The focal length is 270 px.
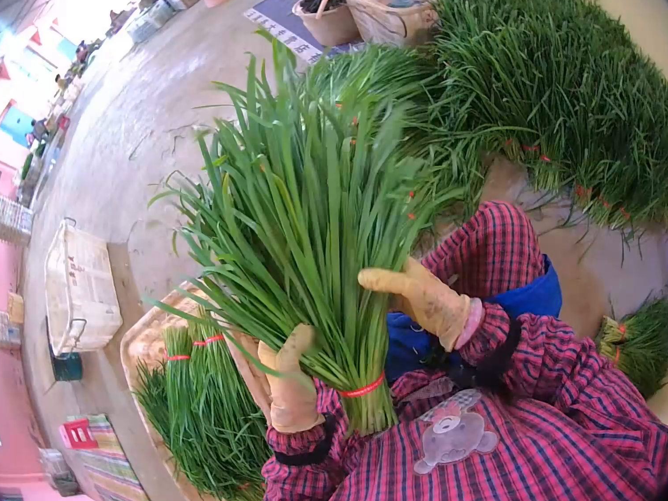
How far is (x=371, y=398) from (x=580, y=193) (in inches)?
34.57

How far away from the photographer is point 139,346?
0.67m

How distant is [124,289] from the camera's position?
1127mm

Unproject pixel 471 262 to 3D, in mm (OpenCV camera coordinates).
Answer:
(206, 19, 372)

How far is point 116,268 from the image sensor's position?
1158 millimetres

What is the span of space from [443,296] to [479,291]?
144 mm

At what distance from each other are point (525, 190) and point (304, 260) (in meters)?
0.81

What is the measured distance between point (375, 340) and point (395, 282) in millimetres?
84

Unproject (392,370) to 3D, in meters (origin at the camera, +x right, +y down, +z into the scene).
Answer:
(0.104, 0.214, 0.444)

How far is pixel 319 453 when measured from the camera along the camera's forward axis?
30.8 cm

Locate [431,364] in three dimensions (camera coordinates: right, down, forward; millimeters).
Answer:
(169, 196, 421)

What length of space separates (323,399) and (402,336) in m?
0.19

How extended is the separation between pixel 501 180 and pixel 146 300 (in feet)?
5.07

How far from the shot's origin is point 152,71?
1725 mm

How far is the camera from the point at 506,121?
1.947 feet

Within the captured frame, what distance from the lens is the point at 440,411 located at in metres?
0.25

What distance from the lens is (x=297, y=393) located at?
11.16 inches

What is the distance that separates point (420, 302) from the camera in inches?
10.64
